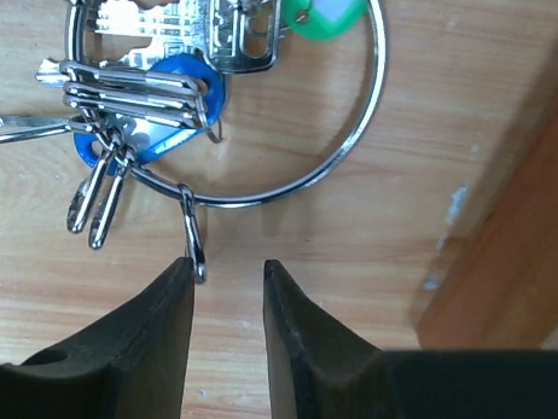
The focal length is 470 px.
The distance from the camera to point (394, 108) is 13.7 cm.
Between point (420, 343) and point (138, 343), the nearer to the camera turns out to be point (138, 343).
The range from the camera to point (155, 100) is 12.1 cm.
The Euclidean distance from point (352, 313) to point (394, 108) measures 7.8 cm.
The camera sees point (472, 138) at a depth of 14.3 cm.
